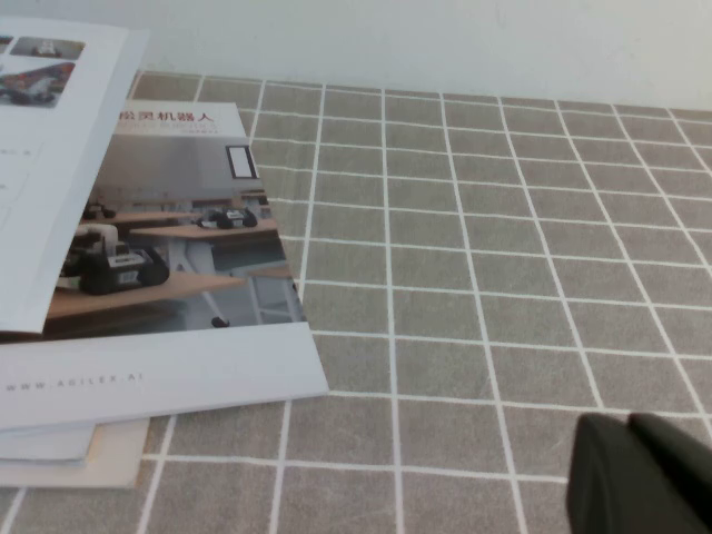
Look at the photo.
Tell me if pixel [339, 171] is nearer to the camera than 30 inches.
Yep.
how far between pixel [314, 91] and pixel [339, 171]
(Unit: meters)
0.114
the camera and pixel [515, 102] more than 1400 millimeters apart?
Nope.
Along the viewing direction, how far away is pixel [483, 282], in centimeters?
38.3
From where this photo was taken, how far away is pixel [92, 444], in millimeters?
276
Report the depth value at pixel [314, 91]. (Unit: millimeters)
539
